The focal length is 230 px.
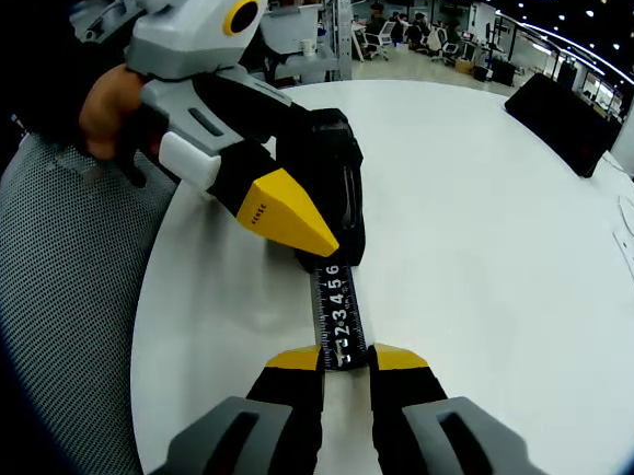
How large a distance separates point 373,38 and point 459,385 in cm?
463.3

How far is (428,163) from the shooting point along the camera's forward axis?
0.686 feet

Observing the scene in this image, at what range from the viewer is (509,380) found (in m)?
0.086

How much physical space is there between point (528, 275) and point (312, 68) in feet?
3.169

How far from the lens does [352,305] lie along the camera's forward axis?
123 mm

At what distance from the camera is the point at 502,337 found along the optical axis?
0.344ft

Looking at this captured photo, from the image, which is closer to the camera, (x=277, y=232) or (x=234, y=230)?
(x=277, y=232)

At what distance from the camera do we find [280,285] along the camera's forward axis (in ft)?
0.500

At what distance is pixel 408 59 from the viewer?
3.072m

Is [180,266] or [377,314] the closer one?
[377,314]

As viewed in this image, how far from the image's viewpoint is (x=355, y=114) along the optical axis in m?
0.287

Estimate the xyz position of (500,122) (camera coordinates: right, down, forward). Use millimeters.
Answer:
(312, -203, 270)

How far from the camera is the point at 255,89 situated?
5.20 inches

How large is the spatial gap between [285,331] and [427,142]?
244mm

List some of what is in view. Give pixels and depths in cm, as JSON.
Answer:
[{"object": "case", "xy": [333, 176], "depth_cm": 11.5}, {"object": "blade", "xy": [337, 308], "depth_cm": 12.3}]

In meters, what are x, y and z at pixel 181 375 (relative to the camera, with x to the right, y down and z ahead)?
(-0.096, 0.094, 0.119)

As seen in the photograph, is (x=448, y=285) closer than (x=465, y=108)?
Yes

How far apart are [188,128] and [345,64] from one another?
898 millimetres
